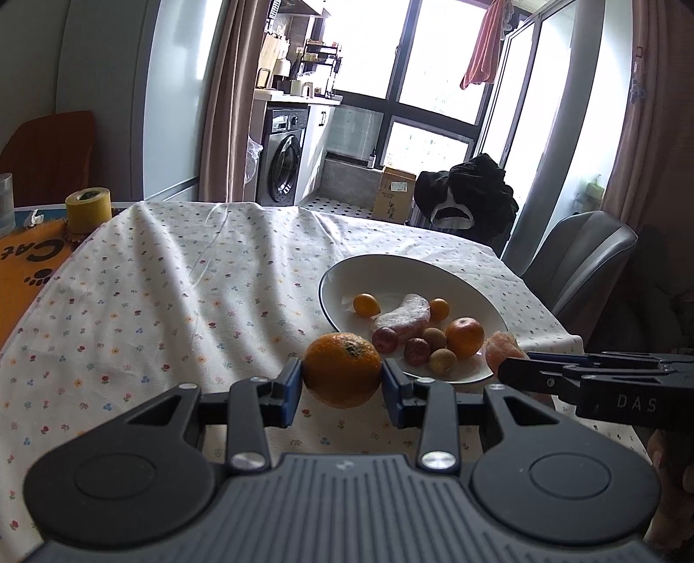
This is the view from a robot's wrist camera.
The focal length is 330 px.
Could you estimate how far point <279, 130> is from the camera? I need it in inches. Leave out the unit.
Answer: 64.7
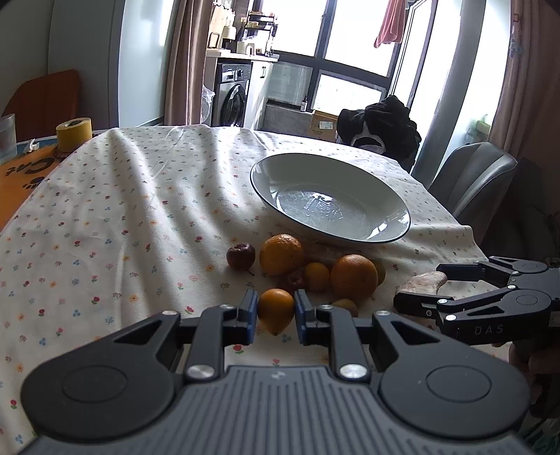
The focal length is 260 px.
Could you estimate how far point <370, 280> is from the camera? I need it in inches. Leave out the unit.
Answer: 8.3
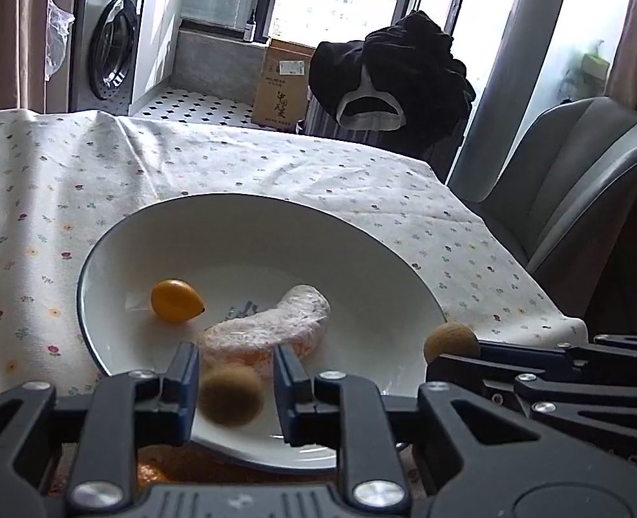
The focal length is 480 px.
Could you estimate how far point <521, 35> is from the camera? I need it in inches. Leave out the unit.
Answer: 44.4
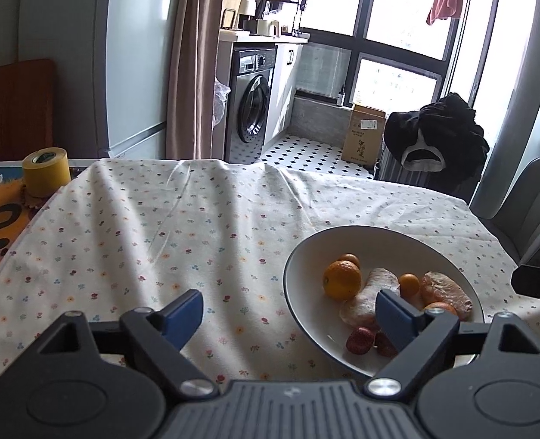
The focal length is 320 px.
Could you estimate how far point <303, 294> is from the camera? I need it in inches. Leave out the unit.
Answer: 11.6
